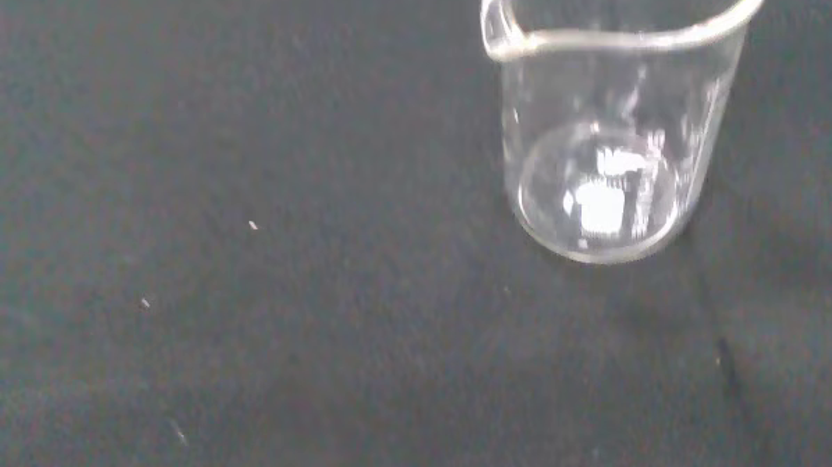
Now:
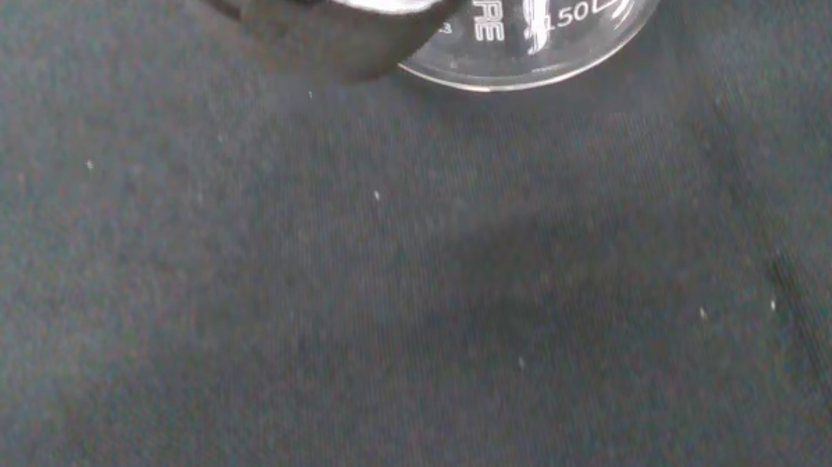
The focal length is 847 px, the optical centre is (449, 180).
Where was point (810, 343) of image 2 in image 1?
[736, 385]
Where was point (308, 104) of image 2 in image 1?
[464, 236]
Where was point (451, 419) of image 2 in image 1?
[546, 411]
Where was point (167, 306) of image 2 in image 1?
[392, 343]
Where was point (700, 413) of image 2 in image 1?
[676, 416]
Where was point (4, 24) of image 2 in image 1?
[287, 176]
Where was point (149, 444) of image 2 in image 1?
[387, 413]
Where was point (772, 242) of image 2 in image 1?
[720, 331]
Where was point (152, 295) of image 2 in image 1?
[383, 336]
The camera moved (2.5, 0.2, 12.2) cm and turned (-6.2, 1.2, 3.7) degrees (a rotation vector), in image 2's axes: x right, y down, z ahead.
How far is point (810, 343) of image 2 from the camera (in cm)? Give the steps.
In image 1: (736, 385)
Lens distortion: small
Corrected for the turn = (736, 385) rotated by (6.2, -1.2, -3.7) degrees = (721, 271)
Disparity in x = 721 - 810 = -89 px
Pixels from centre = 721 - 449 = 272 px
Depth = (focal length * move right - pixels from centre * move ahead) / disparity = (847 * 2.5 - 272 * 12.2) / (-89) = (2117.5 - 3318.4) / (-89) = -1200.9 / (-89) = 13.5 cm
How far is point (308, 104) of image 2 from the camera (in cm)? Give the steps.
In image 1: (464, 236)
Lens distortion: small
Corrected for the turn = (464, 236) rotated by (6.2, -1.2, -3.7) degrees = (447, 144)
Disparity in x = 447 - 308 = 139 px
Pixels from centre = 447 - 449 = -2 px
Depth = (focal length * move right - pixels from centre * move ahead) / disparity = (847 * 2.5 - (-2) * 12.2) / 139 = (2117.5 - (-24.4)) / 139 = 2141.9 / 139 = 15.4 cm
